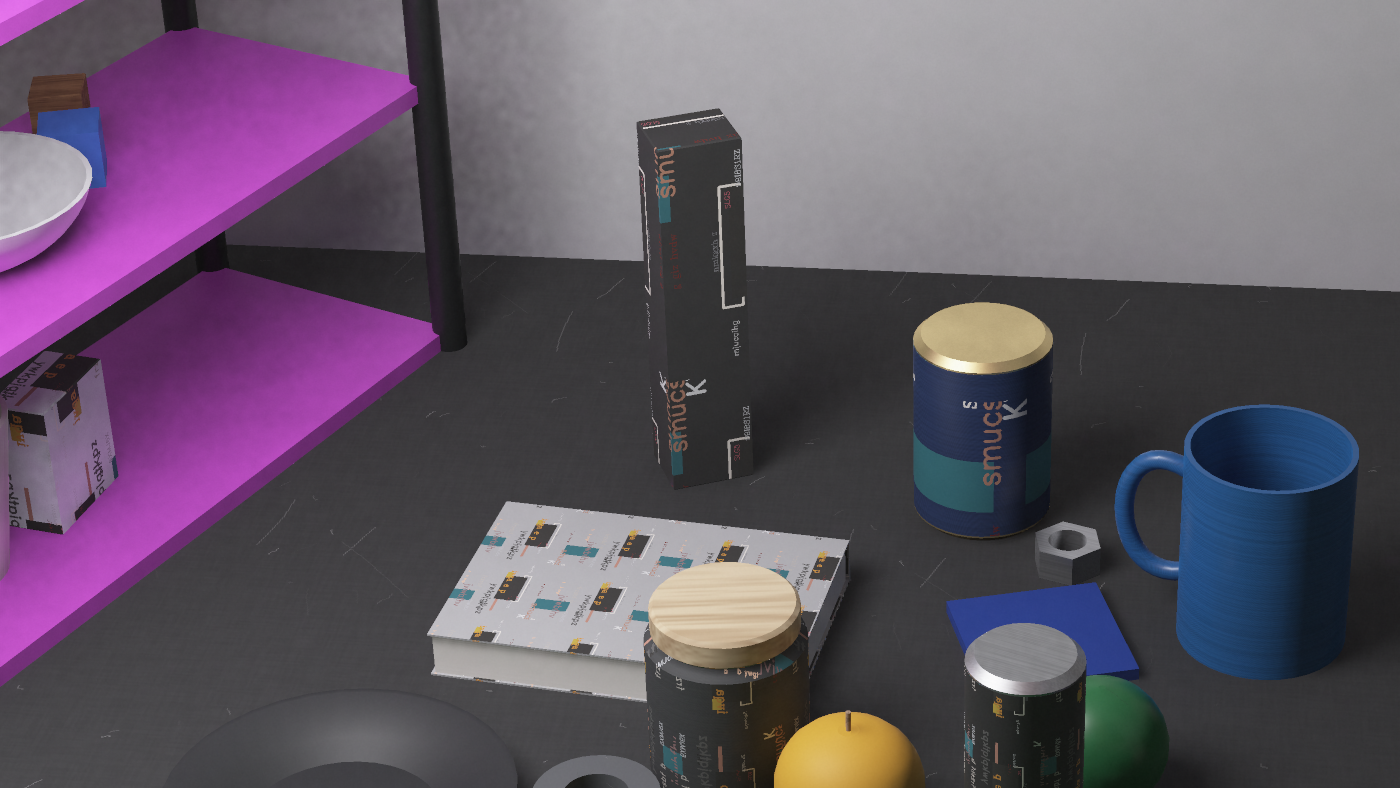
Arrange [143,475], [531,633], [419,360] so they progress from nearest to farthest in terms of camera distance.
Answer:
[531,633]
[143,475]
[419,360]

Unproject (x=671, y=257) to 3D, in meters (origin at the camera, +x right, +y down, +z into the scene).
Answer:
(-0.015, -0.073, 1.687)

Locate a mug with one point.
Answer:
(1257, 542)

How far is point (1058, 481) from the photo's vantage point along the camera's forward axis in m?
1.752

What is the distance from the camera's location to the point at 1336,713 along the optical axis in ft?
5.106

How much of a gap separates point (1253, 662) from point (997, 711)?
258 millimetres

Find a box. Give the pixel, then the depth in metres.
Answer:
[696,296], 1.703 metres

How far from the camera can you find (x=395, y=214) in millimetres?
2058

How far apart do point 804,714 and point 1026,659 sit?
159 millimetres

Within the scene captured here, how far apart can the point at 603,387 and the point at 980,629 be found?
33.8cm

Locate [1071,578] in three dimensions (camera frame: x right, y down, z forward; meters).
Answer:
(0.195, 0.097, 1.659)

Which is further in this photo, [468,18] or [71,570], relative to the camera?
[468,18]

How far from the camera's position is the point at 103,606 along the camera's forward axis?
1.679 m

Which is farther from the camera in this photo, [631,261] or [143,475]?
[631,261]

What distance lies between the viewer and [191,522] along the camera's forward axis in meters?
1.729

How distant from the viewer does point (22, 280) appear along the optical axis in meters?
1.630

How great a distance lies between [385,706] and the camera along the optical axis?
1.561 metres

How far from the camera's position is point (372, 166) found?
2.043 meters

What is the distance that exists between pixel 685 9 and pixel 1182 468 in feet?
1.712
